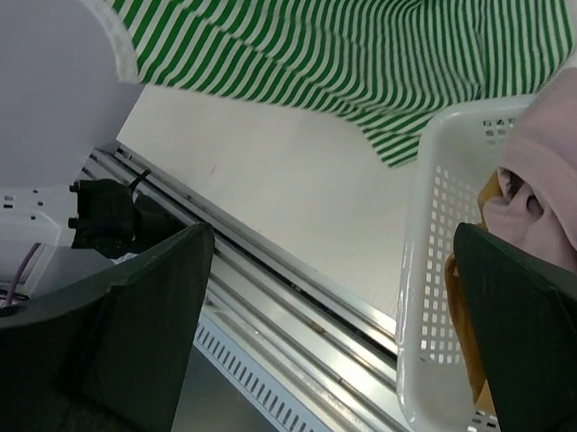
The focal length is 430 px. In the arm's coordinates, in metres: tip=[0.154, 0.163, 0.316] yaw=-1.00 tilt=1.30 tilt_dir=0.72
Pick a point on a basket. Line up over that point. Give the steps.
Basket: at (461, 140)
Where the gripper would land: (494, 305)
Error right in the picture ≈ 0.006 m, ignoring height (the point only appears left of the landing spot because of the viewpoint)
Error up in the picture ≈ 0.133 m
Picture right, in the arm's axes = (cos(yaw), sin(yaw)) = (cos(-1.00), sin(-1.00)) = (0.540, -0.841)
Picture up, in the arm's axes = (-sin(yaw), cos(yaw)) = (0.841, 0.540)
Move = error right · picture right + error up · picture up = 0.006 · (0.540, -0.841) + 0.133 · (0.841, 0.540) = (0.115, 0.067) m
Goal = tip + move = (0.154, 0.163) + (0.115, 0.067) = (0.269, 0.230) m
Length of the move = √(0.115² + 0.067²) = 0.133 m
Lined up to begin with (within 0.02 m)? 0.133 ≥ 0.02, so no
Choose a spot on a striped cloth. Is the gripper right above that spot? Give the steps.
Striped cloth: at (469, 17)
Where the gripper would land: (494, 305)
Error right in the picture ≈ 0.022 m, ignoring height (the point only appears left of the landing spot because of the viewpoint)
Error up in the picture ≈ 0.312 m
Picture right, in the arm's axes = (cos(yaw), sin(yaw)) = (cos(-1.00), sin(-1.00)) = (0.540, -0.841)
Picture up, in the arm's axes = (-sin(yaw), cos(yaw)) = (0.841, 0.540)
Move = error right · picture right + error up · picture up = 0.022 · (0.540, -0.841) + 0.312 · (0.841, 0.540) = (0.274, 0.150) m
Goal = tip + move = (0.154, 0.163) + (0.274, 0.150) = (0.428, 0.313) m
Length of the move = √(0.274² + 0.150²) = 0.312 m
Lined up (within 0.02 m)? 0.312 ≥ 0.02, so no
